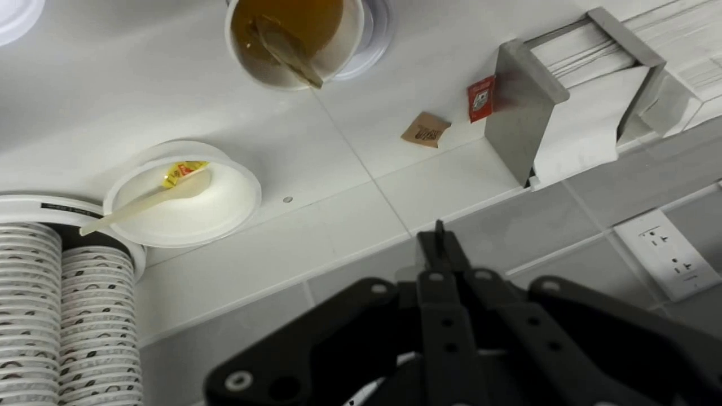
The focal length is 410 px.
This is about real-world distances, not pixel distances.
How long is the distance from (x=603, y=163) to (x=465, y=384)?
65.9 cm

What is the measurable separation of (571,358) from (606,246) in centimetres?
57.1

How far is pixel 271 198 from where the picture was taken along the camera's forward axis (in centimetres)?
57.3

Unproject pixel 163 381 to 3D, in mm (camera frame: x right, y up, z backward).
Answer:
(-256, -224, -529)

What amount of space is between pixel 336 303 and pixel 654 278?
23.13 inches

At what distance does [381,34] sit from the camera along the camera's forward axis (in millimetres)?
411

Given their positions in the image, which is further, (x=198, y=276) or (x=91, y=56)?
(x=198, y=276)

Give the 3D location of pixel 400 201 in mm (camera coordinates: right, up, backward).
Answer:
(55, 7, -610)

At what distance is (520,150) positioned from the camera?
21.77 inches

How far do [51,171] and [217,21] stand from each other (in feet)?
0.75

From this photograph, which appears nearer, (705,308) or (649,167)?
(705,308)

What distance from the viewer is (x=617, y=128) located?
0.56m

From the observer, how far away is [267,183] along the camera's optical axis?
54.4cm

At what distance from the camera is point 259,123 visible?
0.46 meters

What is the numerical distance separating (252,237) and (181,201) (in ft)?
0.44

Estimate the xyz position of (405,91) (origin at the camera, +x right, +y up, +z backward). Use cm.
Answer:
(5.1, 14.0, -50.2)

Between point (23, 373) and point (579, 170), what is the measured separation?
0.66 m

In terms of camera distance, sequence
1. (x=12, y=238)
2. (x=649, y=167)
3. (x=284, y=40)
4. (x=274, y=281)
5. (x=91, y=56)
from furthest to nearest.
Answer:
1. (x=649, y=167)
2. (x=274, y=281)
3. (x=12, y=238)
4. (x=91, y=56)
5. (x=284, y=40)

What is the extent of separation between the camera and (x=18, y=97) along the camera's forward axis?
344mm

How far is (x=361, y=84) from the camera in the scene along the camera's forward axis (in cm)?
46.8

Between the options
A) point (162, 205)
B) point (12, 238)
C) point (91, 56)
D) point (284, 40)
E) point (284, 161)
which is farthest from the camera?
point (284, 161)

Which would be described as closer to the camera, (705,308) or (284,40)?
(284,40)

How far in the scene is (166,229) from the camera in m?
0.48
